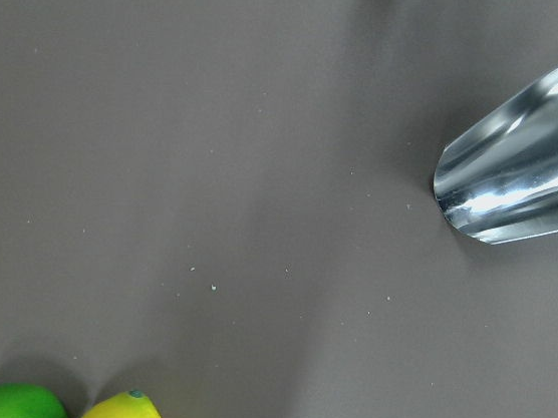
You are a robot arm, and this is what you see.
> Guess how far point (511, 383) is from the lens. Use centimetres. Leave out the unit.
29.9
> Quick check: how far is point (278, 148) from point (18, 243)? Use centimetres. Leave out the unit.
19.8
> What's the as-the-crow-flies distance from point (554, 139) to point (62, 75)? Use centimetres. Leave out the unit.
34.1
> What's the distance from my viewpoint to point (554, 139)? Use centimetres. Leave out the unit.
29.0
